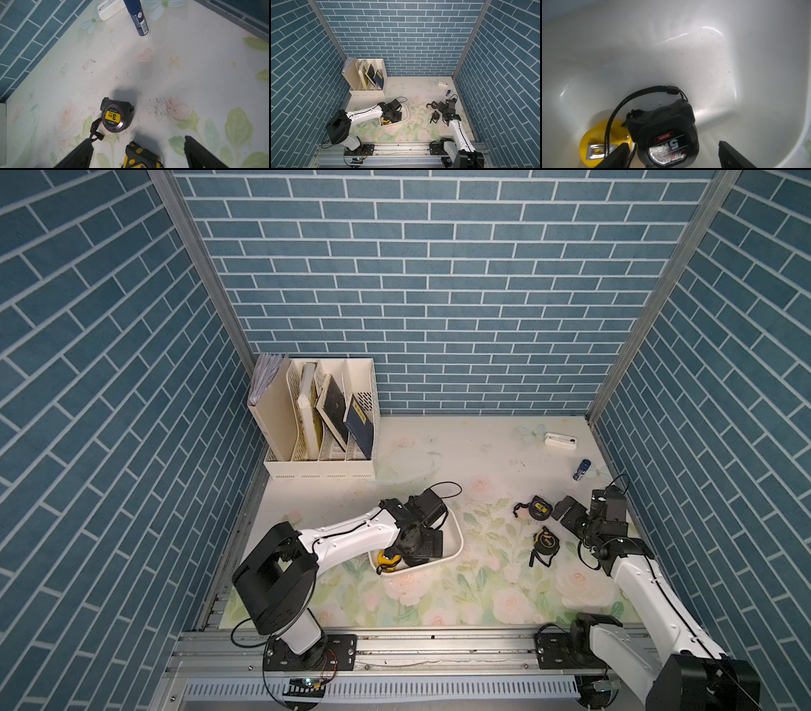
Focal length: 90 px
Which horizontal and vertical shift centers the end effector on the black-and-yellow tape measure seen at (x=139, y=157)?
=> 0.6 cm right, 7.6 cm down
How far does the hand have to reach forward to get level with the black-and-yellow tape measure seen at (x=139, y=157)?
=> 2.8 cm
